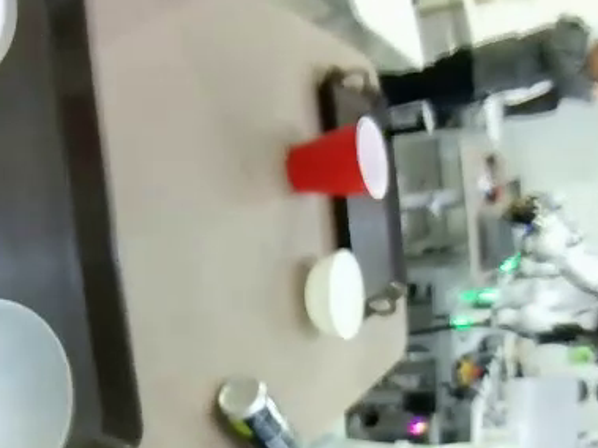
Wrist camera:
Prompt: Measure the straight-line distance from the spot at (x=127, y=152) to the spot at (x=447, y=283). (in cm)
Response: about 248.9 cm

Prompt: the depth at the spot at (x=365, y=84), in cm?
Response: about 101.0 cm

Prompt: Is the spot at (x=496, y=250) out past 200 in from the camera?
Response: no

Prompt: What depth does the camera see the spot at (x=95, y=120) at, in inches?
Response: about 15.8 in

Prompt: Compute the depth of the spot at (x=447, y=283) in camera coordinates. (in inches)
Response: about 109.0 in

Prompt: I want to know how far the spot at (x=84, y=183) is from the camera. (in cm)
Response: about 40.0 cm

